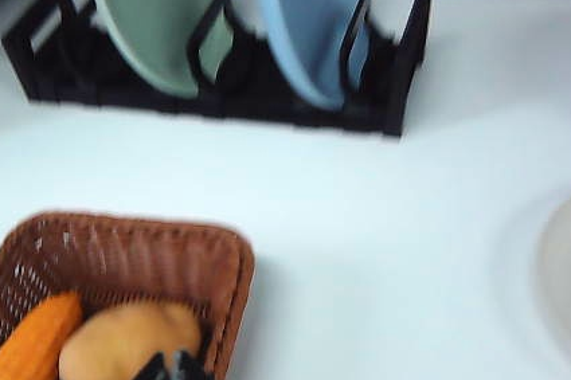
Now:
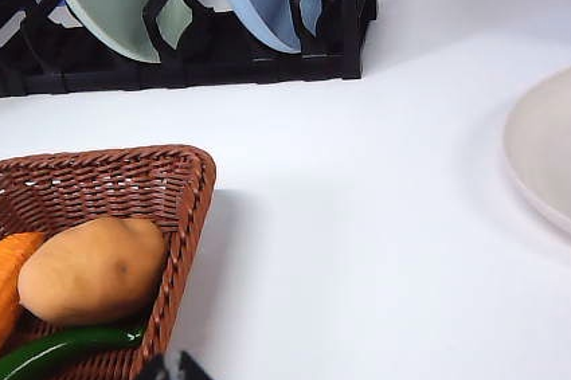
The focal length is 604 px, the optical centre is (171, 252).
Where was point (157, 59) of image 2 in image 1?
[195, 93]
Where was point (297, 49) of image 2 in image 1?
[339, 104]
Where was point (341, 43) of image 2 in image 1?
[386, 100]
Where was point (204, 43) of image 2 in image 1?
[242, 75]
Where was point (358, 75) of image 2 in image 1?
[399, 132]
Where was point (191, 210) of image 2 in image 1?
[228, 306]
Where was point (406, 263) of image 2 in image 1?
[429, 370]
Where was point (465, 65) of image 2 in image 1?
[509, 139]
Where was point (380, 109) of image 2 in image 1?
[418, 180]
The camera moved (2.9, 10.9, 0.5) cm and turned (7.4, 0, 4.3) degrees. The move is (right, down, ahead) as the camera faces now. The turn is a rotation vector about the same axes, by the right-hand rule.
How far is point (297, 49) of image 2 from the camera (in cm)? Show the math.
Same point in image 1: (339, 104)
Lens distortion: small
With the camera's turn undone = (339, 104) rotated by (-7.4, 0, -4.3) degrees = (327, 173)
Disparity in y = 173 - 49 = 124 px
Pixels from centre = 173 - 252 = -79 px
Depth = (focal length × move down - pixels from centre × move ahead) / disparity = (604 × 10.9 - (-79) × 0.5) / 124 = (6583.6 - (-39.5)) / 124 = 6623.1 / 124 = 53.4 cm
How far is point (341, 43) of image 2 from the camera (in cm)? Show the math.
Same point in image 1: (386, 100)
Lens distortion: small
With the camera's turn undone = (386, 100) rotated by (-7.4, 0, -4.3) degrees = (372, 166)
Disparity in y = 166 - 43 = 123 px
Pixels from centre = 166 - 252 = -86 px
Depth = (focal length × move down - pixels from centre × move ahead) / disparity = (604 × 10.9 - (-86) × 0.5) / 123 = (6583.6 - (-43)) / 123 = 6626.6 / 123 = 53.9 cm
